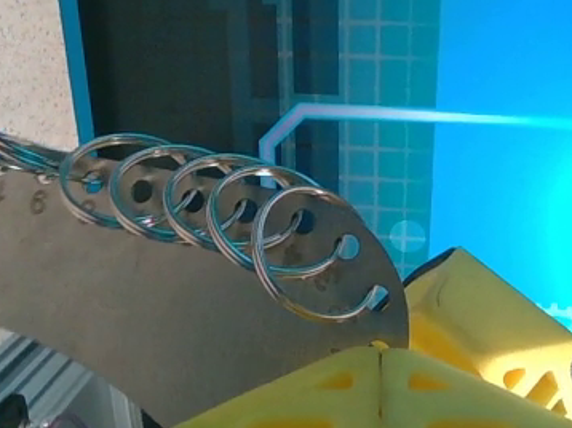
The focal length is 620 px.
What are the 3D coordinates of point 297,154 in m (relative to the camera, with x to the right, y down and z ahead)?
(0.015, -0.072, 0.740)

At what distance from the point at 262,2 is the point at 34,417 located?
0.504 m

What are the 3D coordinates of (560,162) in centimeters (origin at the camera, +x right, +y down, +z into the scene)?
(30.7, -5.7, 66.3)

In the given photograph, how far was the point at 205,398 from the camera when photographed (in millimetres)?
140

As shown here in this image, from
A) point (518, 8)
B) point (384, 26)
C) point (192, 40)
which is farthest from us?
point (192, 40)

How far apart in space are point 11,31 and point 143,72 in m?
0.160

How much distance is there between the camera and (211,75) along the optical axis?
72.7cm

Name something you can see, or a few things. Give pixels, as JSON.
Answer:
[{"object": "keyring", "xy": [114, 189]}]

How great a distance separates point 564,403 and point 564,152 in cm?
59.7

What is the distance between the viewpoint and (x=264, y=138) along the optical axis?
74.3cm

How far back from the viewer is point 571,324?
74.2 cm

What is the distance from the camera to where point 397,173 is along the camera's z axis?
719 millimetres

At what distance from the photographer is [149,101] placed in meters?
0.760

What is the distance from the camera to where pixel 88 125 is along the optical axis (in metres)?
0.773

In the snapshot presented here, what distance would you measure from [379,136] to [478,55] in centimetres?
14.5

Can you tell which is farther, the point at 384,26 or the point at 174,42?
the point at 174,42

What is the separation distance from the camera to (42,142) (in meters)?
0.680

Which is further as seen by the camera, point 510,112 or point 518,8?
point 510,112
